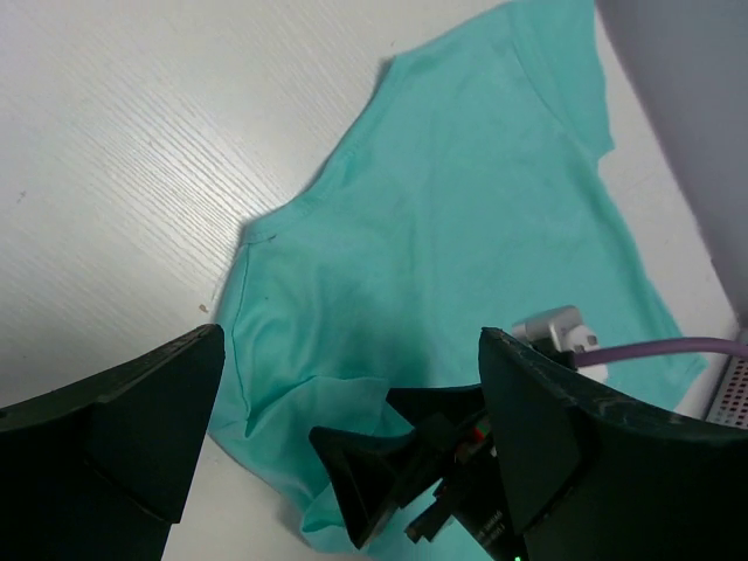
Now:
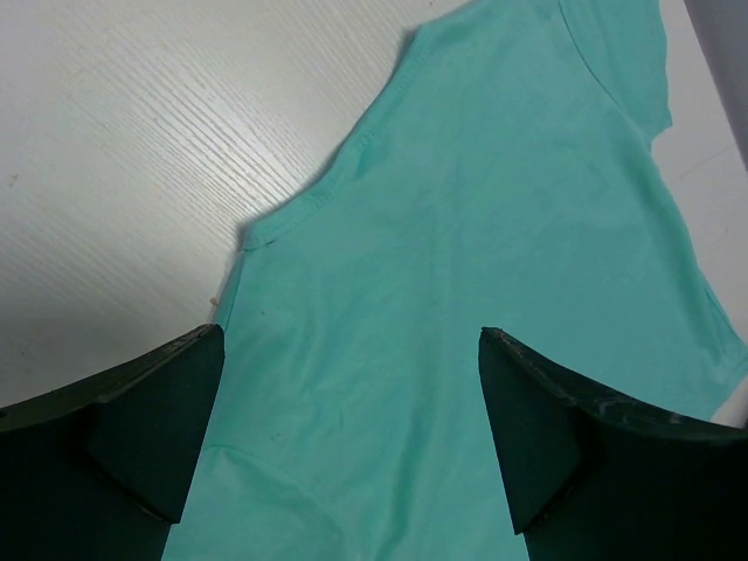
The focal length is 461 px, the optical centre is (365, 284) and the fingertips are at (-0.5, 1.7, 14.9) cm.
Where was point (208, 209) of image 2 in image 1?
[198, 223]
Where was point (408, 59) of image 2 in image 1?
[386, 83]
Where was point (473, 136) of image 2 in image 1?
[444, 152]
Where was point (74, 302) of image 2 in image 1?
[74, 308]
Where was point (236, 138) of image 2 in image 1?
[223, 160]
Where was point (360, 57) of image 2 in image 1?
[332, 90]
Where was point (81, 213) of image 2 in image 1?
[81, 226]
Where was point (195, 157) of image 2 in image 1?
[186, 176]
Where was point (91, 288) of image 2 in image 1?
[90, 295]
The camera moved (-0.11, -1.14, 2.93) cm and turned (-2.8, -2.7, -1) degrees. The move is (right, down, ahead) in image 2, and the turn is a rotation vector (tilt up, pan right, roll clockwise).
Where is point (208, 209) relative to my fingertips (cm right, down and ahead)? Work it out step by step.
Same point in image 1: (198, 223)
Lens distortion: small
Corrected for the turn = (198, 223) rotated by (2.8, 2.7, 1) degrees = (222, 198)
Parallax in x = 222 − 208 = 14 px
Pixels from centre = 222 − 365 = -143 px
Depth = (focal length × move right − pixels from centre × move ahead) / parallax = (461 × (-0.11) − (-143) × 2.93) / 14 = (-50.71 − (-418.99)) / 14 = 368.28 / 14 = 26.3 cm
Right of the camera = (x − centre x) × depth / focal length = (208 − 365) × 26.3 / 461 = -9.0 cm
Down from the camera = (y − centre y) × depth / focal length = (209 − 284) × 26.3 / 461 = -4.3 cm
Offset = (right, down, depth) − fingertips = (-9.0, -4.3, 26.3) − (-0.5, 1.7, 14.9) = (-8.5, -6.0, 11.4) cm
Between the fingers? no
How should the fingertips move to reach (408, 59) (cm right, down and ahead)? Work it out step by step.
Same point in image 1: (386, 83)
Lens distortion: small
Corrected for the turn = (386, 83) rotated by (2.8, 2.7, 1) degrees = (412, 55)
Parallax in x = 412 − 408 = 4 px, too small to triangulate
Estimated depth ≈ 30.9 cm
Right of the camera ≈ 2.9 cm
Down from the camera ≈ -15.3 cm
Offset = (right, down, depth) − fingertips = (2.9, -15.3, 30.9) − (-0.5, 1.7, 14.9) = (3.4, -17.0, 16.0) cm
Between the fingers? no
